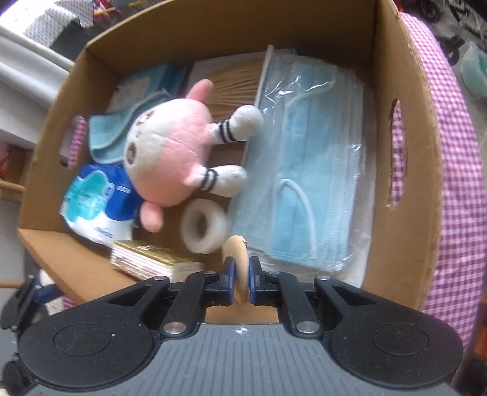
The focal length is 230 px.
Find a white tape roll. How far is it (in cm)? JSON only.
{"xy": [202, 227], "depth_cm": 20.5}
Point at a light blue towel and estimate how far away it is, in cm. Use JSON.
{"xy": [106, 134], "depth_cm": 25.3}
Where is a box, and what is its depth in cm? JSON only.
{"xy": [419, 167], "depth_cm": 8.7}
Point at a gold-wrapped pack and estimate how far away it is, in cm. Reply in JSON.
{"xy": [146, 259], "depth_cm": 16.7}
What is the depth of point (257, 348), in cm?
5.2
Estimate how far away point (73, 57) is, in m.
0.793
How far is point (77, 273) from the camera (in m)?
0.144
